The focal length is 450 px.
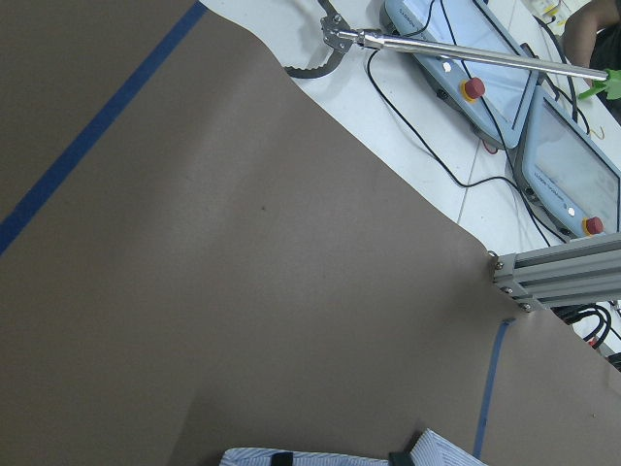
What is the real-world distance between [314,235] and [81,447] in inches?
8.09

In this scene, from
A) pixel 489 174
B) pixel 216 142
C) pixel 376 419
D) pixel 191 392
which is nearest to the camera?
pixel 191 392

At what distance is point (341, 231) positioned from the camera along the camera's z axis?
14.70 inches

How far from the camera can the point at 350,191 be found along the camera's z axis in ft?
1.278

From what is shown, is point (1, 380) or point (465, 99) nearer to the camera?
point (1, 380)

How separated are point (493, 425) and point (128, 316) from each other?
1.127 feet

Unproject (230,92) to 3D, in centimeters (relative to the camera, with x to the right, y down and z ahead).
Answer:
(-6.1, -10.9, 34.4)

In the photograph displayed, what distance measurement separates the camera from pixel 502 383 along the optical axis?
1.448 feet

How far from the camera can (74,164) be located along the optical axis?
0.886ft

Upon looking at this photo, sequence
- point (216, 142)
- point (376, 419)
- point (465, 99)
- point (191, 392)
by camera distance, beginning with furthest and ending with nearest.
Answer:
point (465, 99)
point (376, 419)
point (216, 142)
point (191, 392)

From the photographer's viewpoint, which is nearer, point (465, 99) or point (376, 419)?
point (376, 419)

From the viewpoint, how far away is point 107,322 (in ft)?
0.852

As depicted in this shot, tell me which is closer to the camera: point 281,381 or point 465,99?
point 281,381

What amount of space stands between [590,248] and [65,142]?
41.4cm

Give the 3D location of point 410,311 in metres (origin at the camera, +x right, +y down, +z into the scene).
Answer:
(0.088, 0.066, 0.396)

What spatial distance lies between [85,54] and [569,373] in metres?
0.562

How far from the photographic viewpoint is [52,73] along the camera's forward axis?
275 mm

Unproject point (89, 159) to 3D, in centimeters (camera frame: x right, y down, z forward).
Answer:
(-13.5, -4.6, 27.6)

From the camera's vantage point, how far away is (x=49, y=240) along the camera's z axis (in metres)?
0.253

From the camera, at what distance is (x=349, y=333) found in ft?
1.161

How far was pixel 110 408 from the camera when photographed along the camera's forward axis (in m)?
0.250

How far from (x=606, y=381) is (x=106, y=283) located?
58.6 cm

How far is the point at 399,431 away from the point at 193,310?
194mm
